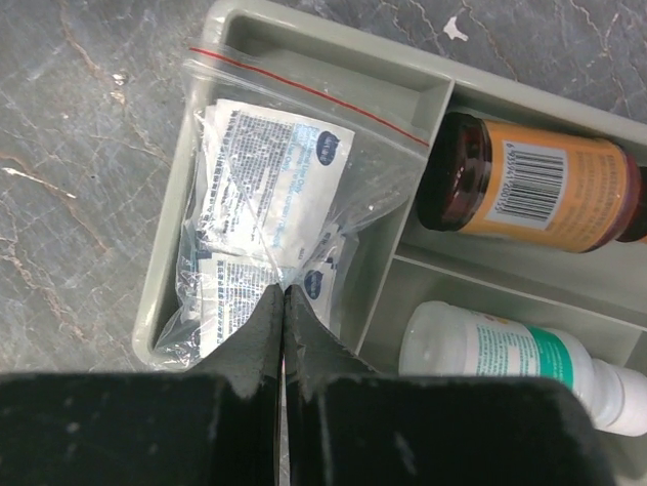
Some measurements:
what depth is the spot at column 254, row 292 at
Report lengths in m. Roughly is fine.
0.15 m.

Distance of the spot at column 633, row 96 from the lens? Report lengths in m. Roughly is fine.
0.20 m.

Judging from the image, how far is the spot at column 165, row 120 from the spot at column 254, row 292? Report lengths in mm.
89 mm.

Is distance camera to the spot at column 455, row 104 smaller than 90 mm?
No.

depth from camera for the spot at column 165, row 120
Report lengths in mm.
185 mm.

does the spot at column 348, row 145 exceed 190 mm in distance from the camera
No.

